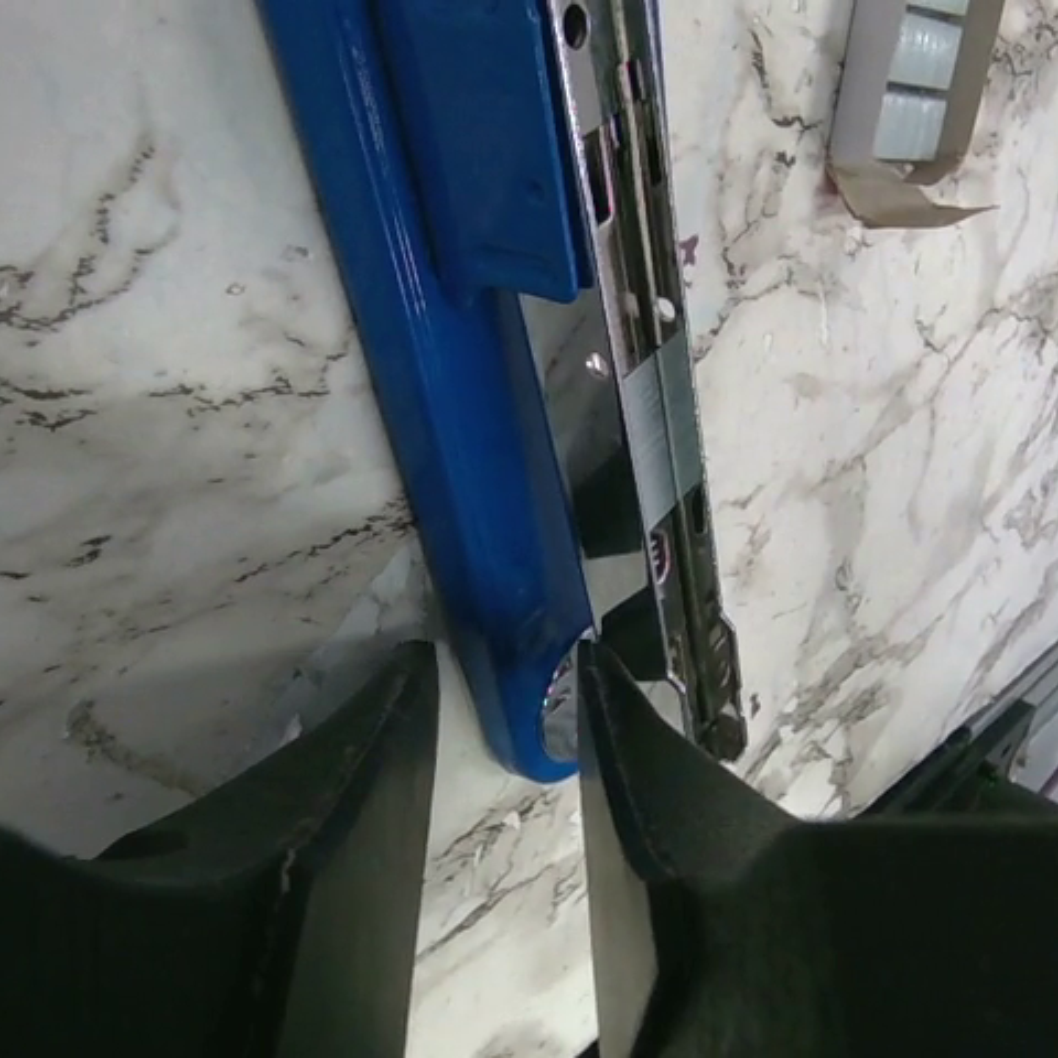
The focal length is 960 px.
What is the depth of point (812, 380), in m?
0.22
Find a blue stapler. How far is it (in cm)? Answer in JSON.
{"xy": [481, 104], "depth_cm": 9.6}
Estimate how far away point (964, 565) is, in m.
0.36
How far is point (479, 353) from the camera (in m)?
0.12
